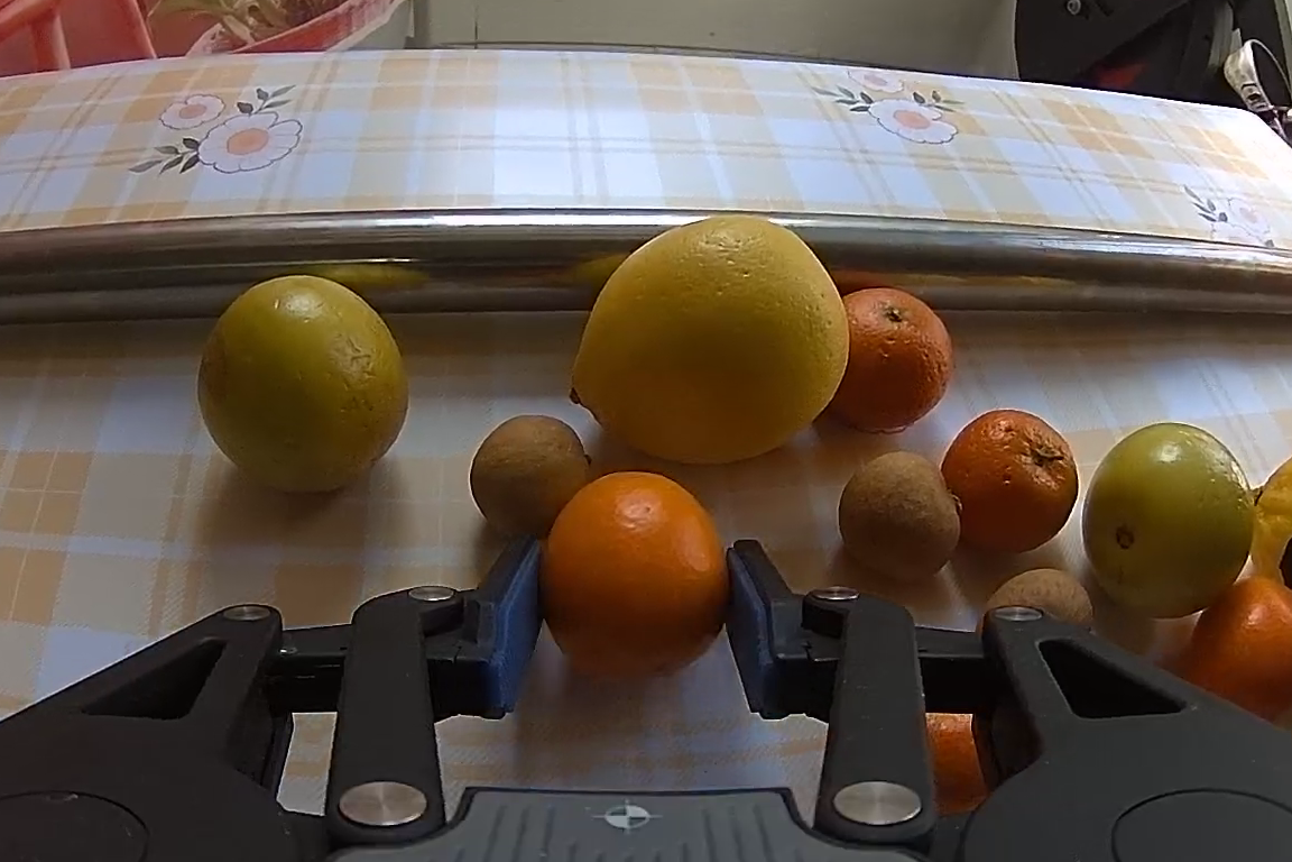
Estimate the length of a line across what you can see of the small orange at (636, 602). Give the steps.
True size: about 3.6 cm
Endpoints: (622, 471), (645, 674)
Apparent size = sqrt((645 - 622)^2 + (674 - 471)^2) = 204 px
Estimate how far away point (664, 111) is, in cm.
31.9
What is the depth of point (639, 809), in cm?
6.1
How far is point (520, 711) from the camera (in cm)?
15.9
